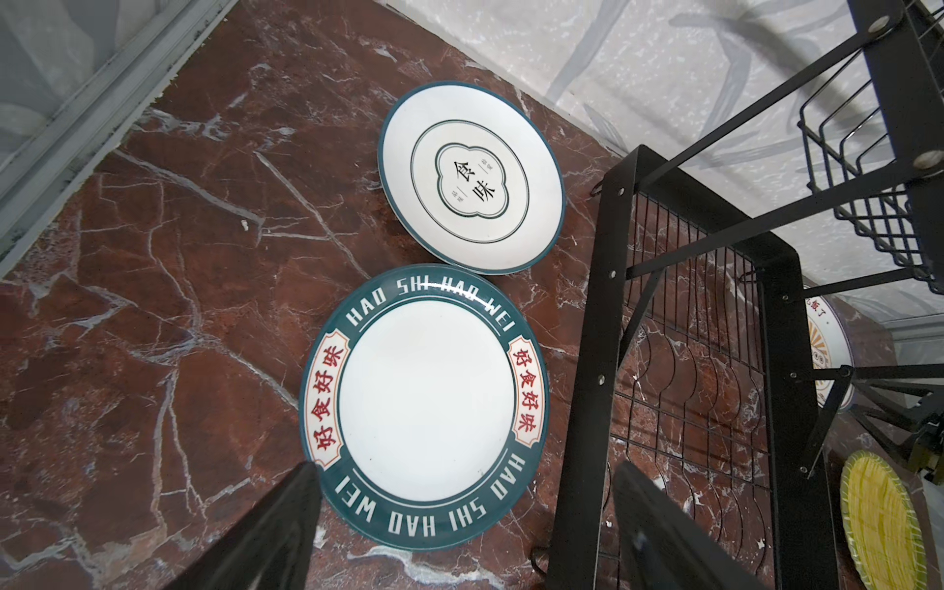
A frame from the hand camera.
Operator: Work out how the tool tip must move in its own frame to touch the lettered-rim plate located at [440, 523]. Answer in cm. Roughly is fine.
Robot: Using the gripper's own axes, the move from the fingertips to the lettered-rim plate located at [440, 523] is 2 cm left, 16 cm down and 8 cm forward.
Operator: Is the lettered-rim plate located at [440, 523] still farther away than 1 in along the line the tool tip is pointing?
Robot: Yes.
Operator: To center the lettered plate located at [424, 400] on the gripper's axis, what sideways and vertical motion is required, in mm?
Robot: To center the lettered plate located at [424, 400] on the tool axis, the gripper moves 37 mm left and 107 mm down.
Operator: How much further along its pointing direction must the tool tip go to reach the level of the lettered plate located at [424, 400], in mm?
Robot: The lettered plate located at [424, 400] is 142 mm ahead.
